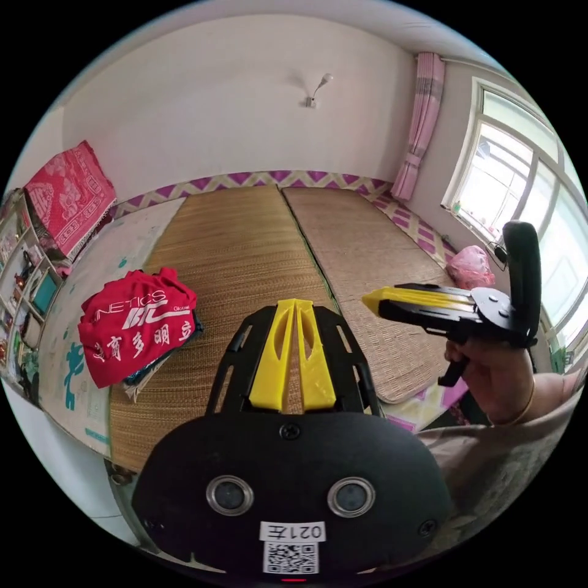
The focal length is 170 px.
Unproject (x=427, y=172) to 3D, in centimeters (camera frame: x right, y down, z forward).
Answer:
(159.3, -152.5, 136.1)

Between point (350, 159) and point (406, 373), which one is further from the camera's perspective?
point (350, 159)

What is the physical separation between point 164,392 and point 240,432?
0.682 m

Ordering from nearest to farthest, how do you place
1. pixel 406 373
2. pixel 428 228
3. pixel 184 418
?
pixel 184 418
pixel 406 373
pixel 428 228

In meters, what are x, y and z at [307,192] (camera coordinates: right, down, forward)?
(0.132, -1.161, 1.674)

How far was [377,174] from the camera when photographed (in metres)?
1.807

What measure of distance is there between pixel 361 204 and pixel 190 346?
6.447 ft

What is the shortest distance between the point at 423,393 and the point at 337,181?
7.508 ft

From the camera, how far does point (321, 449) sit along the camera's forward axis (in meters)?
0.041

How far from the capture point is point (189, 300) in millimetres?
506

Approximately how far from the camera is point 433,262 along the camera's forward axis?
1.106m

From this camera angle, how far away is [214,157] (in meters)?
1.300

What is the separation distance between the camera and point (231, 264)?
34.05 inches

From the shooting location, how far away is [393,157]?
1.593m

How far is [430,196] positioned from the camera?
1482 millimetres

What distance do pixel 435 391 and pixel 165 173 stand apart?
9.018ft

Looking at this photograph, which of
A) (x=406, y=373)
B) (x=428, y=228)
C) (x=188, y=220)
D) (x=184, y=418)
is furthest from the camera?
(x=428, y=228)

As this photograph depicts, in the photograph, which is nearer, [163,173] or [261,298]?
[261,298]

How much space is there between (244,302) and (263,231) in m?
0.579

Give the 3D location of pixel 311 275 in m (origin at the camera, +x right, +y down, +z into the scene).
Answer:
(0.078, -0.119, 0.850)

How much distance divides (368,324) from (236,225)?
1.054m

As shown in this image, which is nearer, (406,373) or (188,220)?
(406,373)

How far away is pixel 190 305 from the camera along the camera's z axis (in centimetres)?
49.8
